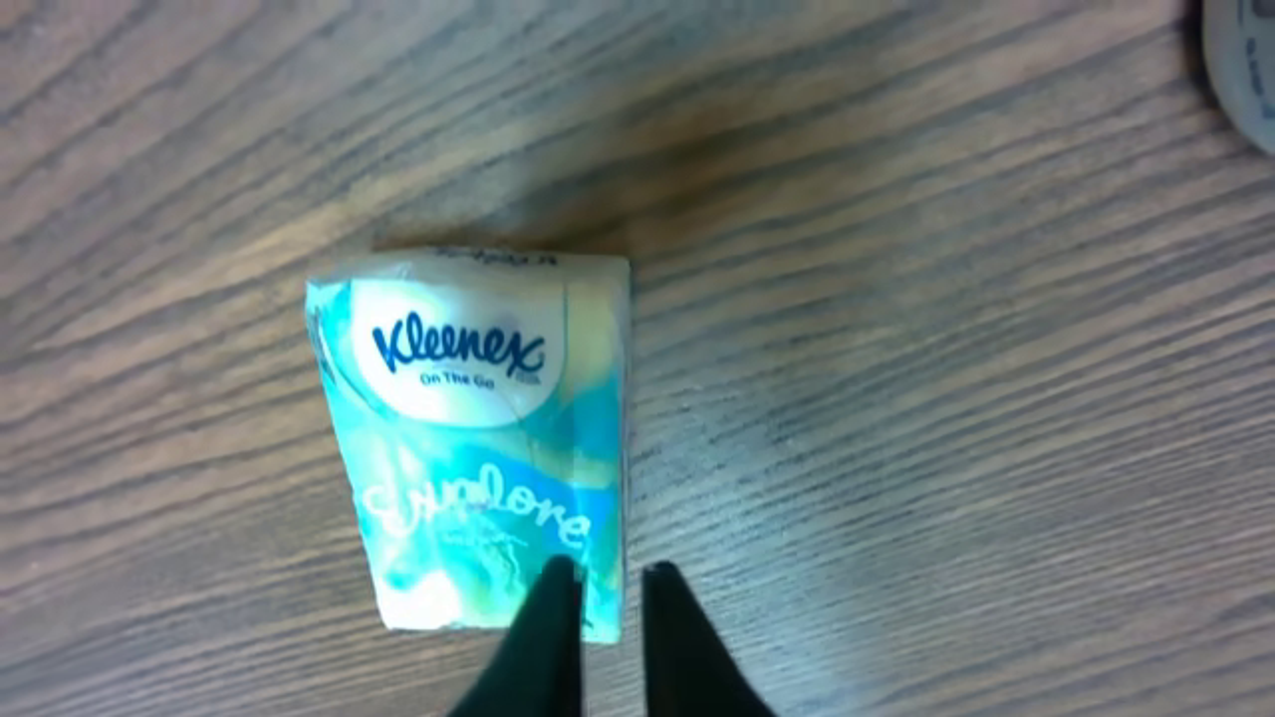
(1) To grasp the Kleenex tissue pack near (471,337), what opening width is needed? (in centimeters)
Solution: 5.0 centimeters
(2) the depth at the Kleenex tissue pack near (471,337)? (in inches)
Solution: 4.1 inches
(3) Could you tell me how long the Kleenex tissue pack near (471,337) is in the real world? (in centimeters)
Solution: 7.2 centimeters
